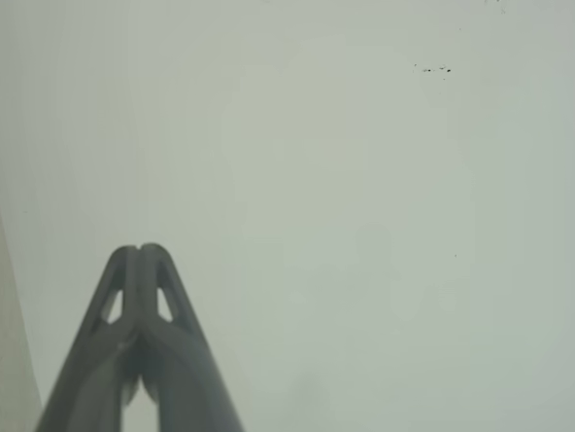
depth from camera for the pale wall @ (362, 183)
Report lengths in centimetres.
The pale wall @ (362, 183) sits about 73.8 cm away.
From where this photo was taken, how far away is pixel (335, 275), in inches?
It's roughly 32.7 in from the lens.
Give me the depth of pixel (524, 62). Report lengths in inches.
Pixel (524, 62) sits about 27.3 in away.
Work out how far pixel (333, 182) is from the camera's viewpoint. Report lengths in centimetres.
72.5 cm from the camera.
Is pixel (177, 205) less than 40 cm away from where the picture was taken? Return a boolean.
False
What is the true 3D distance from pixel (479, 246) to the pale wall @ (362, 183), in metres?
My estimate is 0.252 m.
